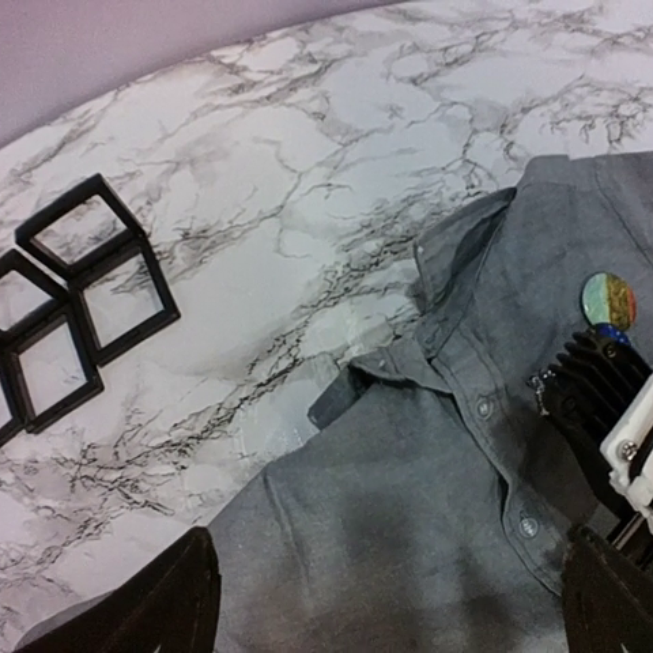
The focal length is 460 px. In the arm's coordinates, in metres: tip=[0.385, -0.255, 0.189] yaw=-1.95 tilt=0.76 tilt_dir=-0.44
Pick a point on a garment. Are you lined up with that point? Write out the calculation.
Garment: at (410, 531)
Spot straight below the gripper: (373, 507)
Offset right in the picture ≈ 0.020 m
Offset up in the picture ≈ -0.013 m
Picture right, in the arm's axes = (cos(yaw), sin(yaw)) = (cos(-1.95), sin(-1.95)) = (-0.370, -0.929)
Picture up, in the arm's axes = (-sin(yaw), cos(yaw)) = (0.929, -0.370)
Move = offset right × picture right + offset up × picture up = 0.020 × (-0.370, -0.929) + (-0.013) × (0.929, -0.370) = (-0.019, -0.014) m
Goal = tip + move = (0.385, -0.255) + (-0.019, -0.014) = (0.366, -0.269) m
Distance to move = √((-0.019)² + (-0.014)²) = 0.024 m
Lined up (within 0.02 m)? 0.024 ≥ 0.02, so no
